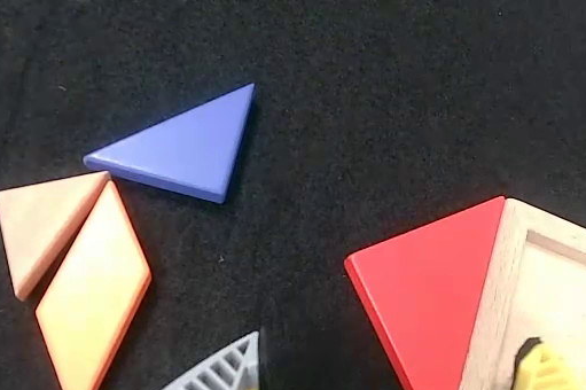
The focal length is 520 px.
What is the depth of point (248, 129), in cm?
19.9
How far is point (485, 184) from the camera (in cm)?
20.9
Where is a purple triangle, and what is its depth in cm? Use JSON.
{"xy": [185, 150], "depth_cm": 18.4}
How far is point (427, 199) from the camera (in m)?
0.20
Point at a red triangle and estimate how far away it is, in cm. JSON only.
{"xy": [428, 299], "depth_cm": 17.5}
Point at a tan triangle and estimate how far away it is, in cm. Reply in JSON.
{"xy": [40, 218], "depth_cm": 16.6}
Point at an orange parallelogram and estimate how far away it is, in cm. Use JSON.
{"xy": [92, 291], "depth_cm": 16.1}
